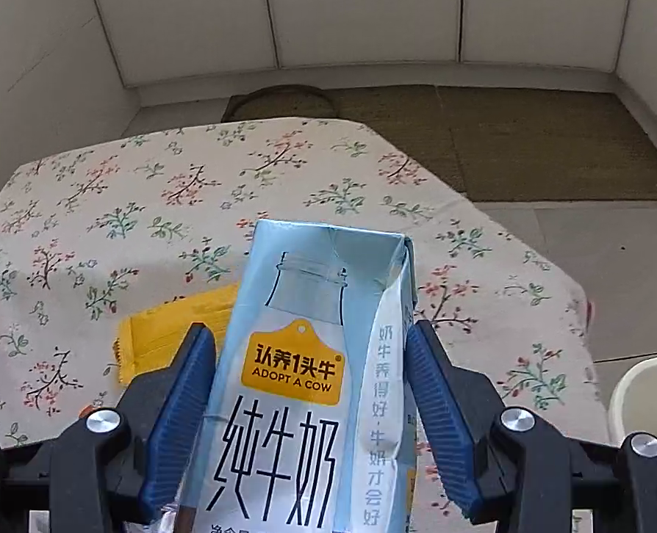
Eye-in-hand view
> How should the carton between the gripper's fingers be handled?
Grip it gently and keep it upright
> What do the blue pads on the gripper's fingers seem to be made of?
Ribbed rubber or soft plastic
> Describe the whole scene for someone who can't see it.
A two-fingered gripper with blue pads is positioned around a light blue milk carton with Chinese writing. Beneath it is a surface covered with a pale cloth patterned with red and green sprigs, and a yellow item lies to the left of the carton. Behind are a brown mat on the floor and a wall of large pale tiles.
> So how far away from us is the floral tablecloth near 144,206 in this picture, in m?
0.388 meters
